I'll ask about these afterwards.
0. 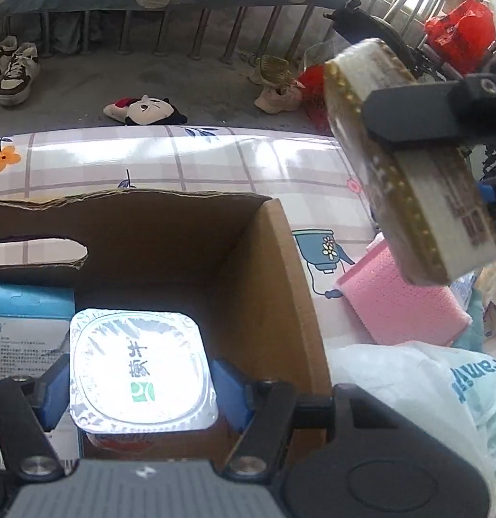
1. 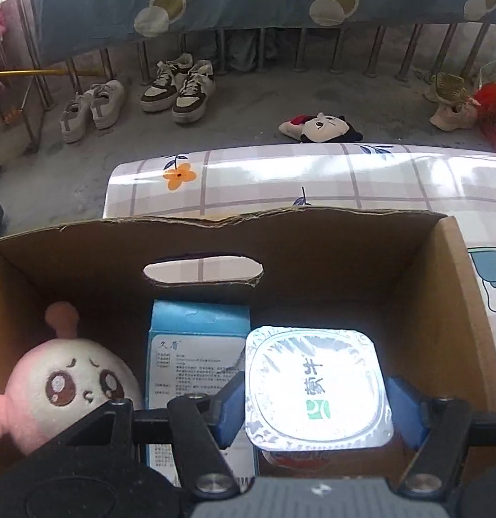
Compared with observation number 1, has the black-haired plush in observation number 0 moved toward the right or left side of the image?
left
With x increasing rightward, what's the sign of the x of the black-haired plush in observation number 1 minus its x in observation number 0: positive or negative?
positive
